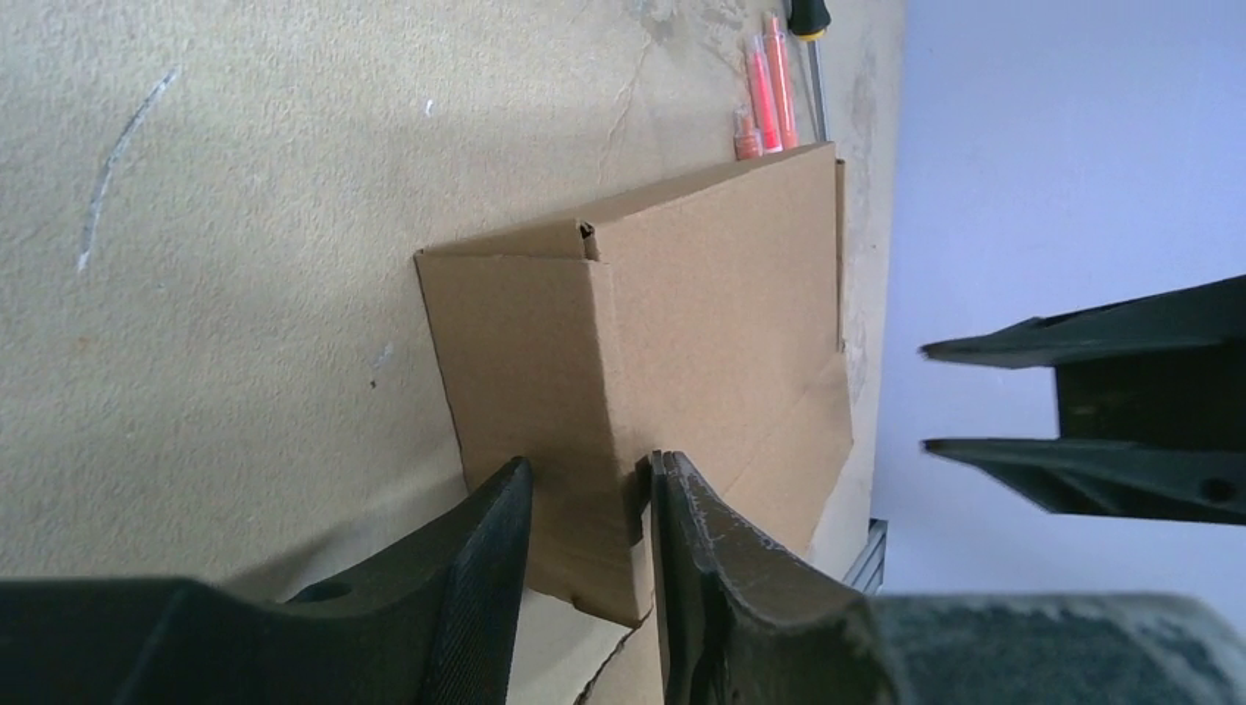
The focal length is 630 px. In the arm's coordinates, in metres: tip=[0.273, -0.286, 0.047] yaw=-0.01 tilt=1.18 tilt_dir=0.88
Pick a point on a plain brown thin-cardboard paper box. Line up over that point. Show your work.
Plain brown thin-cardboard paper box: at (634, 316)
Spot straight below the gripper: (598, 461)
Error right in the picture: about -0.006 m (measured in the arm's xy plane; from this camera angle, the point appears right of the landing spot)
Error up in the picture: about 0.034 m
Picture right, in the arm's axes = (cos(yaw), sin(yaw)) = (cos(-0.01), sin(-0.01)) = (1.000, -0.010)
Picture up, in the arm's axes = (-sin(yaw), cos(yaw)) = (0.010, 1.000)
Move = error right * picture right + error up * picture up = -0.006 * (1.000, -0.010) + 0.034 * (0.010, 1.000) = (-0.006, 0.034) m
Target = tip + move = (0.273, -0.286) + (-0.006, 0.034) = (0.267, -0.252) m
Length of the move = sqrt((-0.006)^2 + 0.034^2) = 0.035 m
Lined up already (within 0.02 m)? 0.035 >= 0.02, so no
